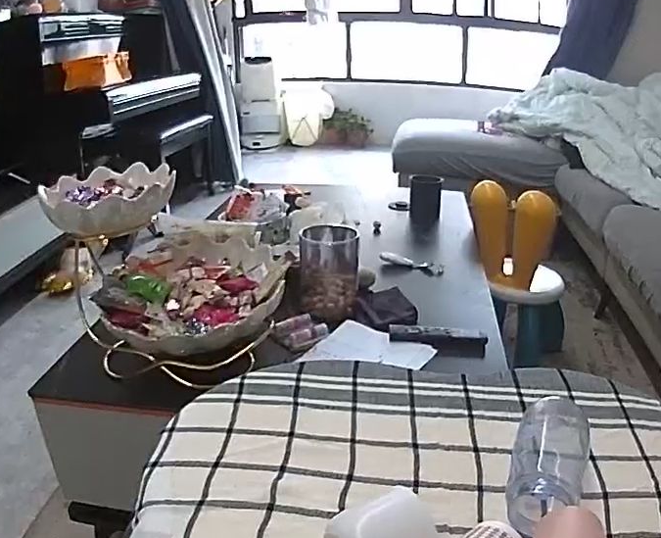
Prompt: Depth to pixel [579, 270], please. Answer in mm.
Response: 2313 millimeters

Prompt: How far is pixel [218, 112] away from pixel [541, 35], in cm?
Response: 273.3 centimeters

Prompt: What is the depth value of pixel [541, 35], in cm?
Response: 440.8 centimeters

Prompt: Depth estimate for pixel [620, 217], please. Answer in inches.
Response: 67.1 inches

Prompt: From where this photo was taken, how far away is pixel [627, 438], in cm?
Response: 56.1 centimeters

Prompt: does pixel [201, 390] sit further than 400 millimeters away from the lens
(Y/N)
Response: Y

